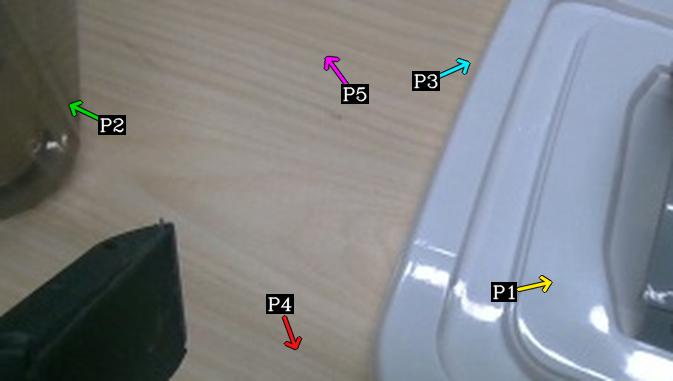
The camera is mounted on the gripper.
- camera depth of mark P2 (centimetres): 22.1
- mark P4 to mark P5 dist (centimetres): 12.6
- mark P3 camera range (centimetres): 23.5
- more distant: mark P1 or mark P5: mark P5
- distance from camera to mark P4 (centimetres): 16.8
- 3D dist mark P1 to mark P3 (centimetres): 10.6
